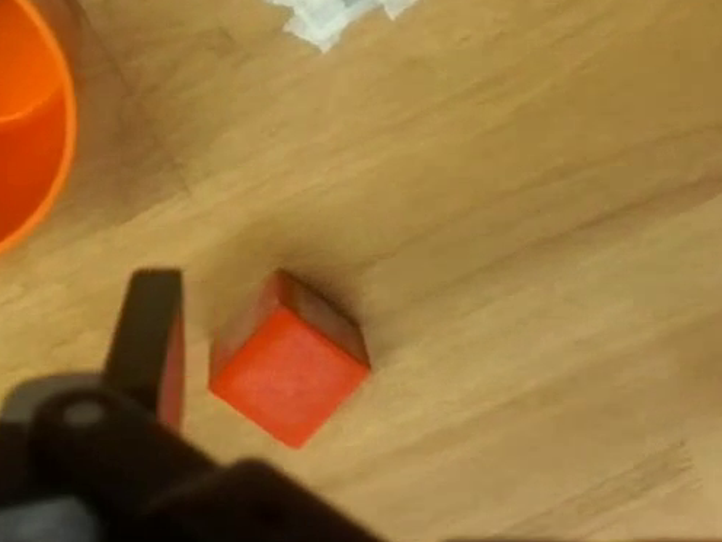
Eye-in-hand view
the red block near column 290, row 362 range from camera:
32.3 cm
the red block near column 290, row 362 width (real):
4.1 cm
